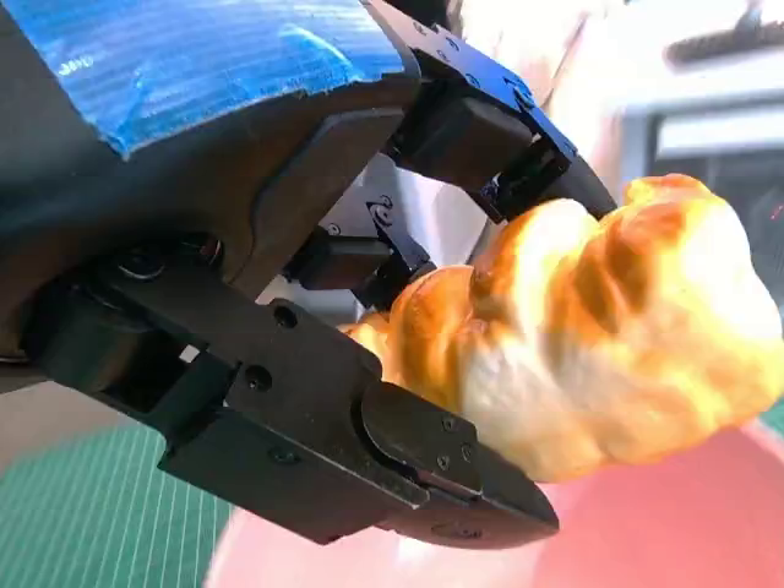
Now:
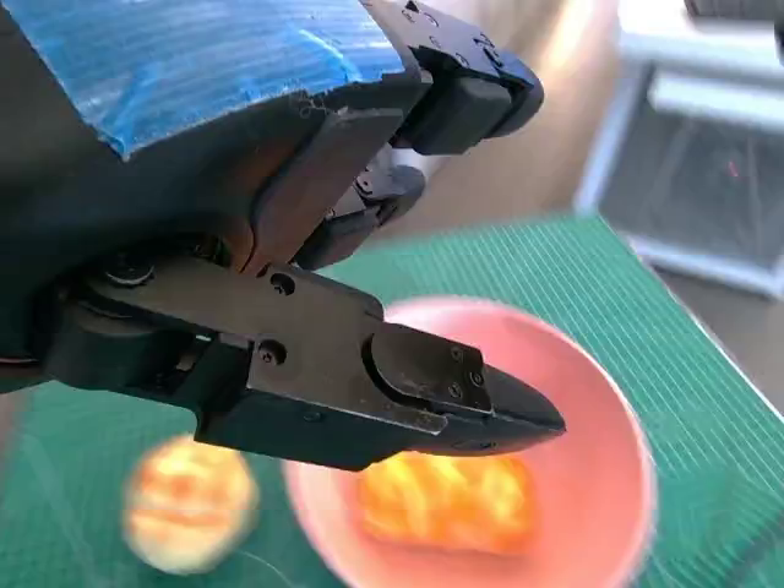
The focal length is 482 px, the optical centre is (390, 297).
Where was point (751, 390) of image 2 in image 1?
out of view
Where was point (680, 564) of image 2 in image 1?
out of view
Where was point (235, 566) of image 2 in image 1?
out of view
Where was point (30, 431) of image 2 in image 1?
out of view
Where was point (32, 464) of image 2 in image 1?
out of view
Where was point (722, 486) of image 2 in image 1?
out of view
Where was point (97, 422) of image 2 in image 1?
out of view
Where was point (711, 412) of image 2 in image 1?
out of view
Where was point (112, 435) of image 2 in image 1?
out of view
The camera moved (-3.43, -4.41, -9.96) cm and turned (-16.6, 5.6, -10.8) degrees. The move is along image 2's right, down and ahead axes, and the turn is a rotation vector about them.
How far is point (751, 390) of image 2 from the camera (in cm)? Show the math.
In image 1: out of view, so can't triangulate
Depth by eye ≈ 39.9 cm
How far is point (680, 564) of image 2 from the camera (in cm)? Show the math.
In image 1: out of view, so can't triangulate
Depth by eye ≈ 30.7 cm
